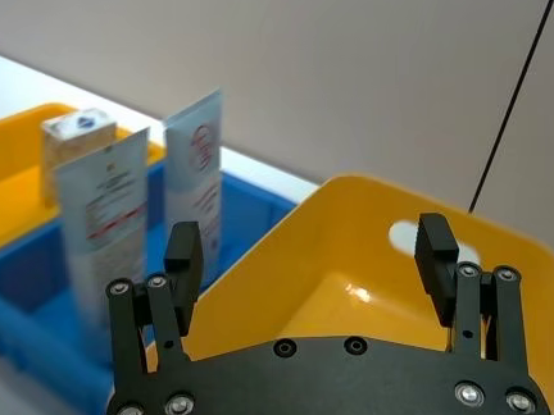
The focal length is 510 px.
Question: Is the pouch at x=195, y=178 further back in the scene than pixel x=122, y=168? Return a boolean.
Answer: True

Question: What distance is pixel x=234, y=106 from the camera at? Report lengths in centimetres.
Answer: Roughly 61.0 cm

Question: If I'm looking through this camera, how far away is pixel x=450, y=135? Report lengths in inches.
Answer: Roughly 18.8 in

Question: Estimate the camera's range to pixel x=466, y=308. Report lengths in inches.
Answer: Roughly 5.6 in

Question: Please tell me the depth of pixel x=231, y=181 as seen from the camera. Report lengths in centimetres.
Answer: Roughly 47.4 cm

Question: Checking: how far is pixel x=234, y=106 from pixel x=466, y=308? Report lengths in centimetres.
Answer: Roughly 50.3 cm

